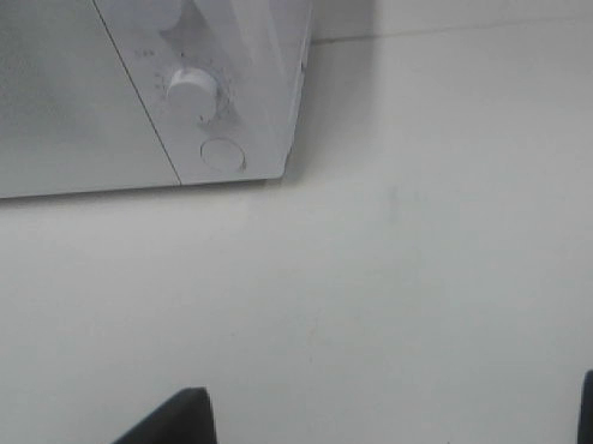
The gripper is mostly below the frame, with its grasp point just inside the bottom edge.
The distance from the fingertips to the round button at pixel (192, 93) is 38.8 centimetres.
